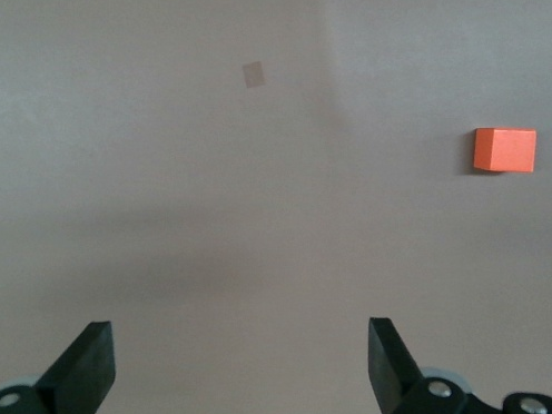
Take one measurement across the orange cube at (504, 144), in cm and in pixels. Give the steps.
Actual size ≈ 5.0 cm
Edges: (504, 172), (505, 129)
Apparent size = sqrt((505 - 504)^2 + (172 - 129)^2) = 43 px
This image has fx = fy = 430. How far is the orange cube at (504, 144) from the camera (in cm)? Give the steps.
Depth = focal length * actual size / apparent size = 430 * 5.0 / 43 = 50.0 cm
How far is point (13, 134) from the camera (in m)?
0.563
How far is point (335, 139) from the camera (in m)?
0.543
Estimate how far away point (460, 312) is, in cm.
55.1
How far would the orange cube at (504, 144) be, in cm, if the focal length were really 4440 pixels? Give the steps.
Depth = focal length * actual size / apparent size = 4440 * 5.0 / 43 = 516.3 cm
